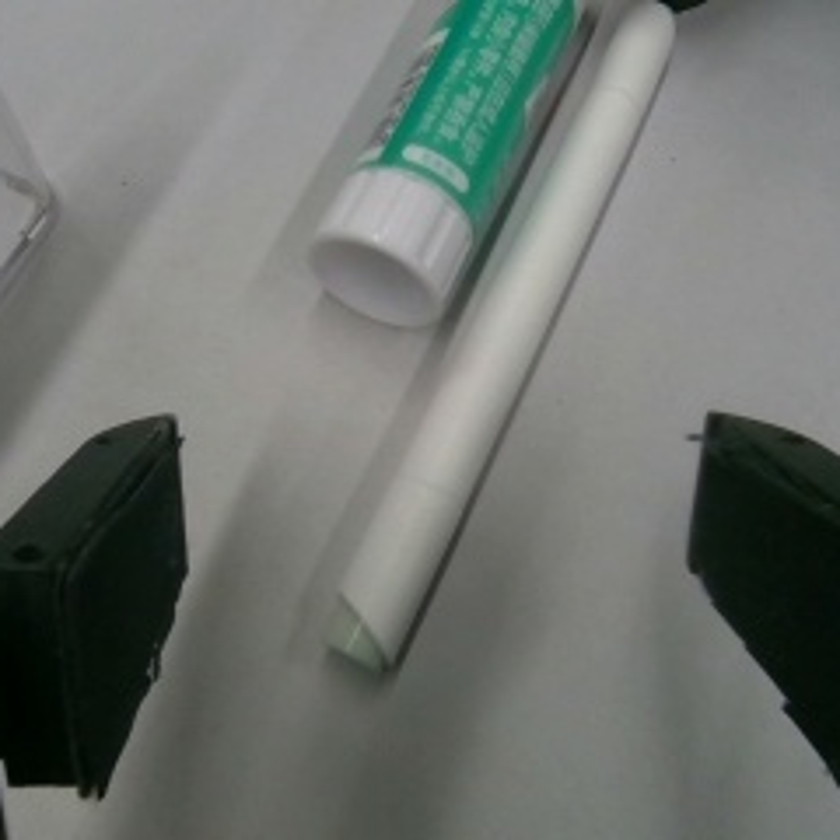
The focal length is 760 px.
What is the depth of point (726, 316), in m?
0.143
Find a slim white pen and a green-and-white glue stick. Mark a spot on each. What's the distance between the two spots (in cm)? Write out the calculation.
Slim white pen: pixel (509, 351), depth ≈ 13.2 cm
Green-and-white glue stick: pixel (463, 131), depth ≈ 12.8 cm
Gap across the image ≈ 3.8 cm
Depth gap = 13.2 - 12.8 = 0.4 cm
Distance = √(gap across the image² + depth gap²) = √(3.8² + 0.4²) = 3.8 cm
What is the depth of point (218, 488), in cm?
12.9
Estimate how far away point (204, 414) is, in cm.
13.4
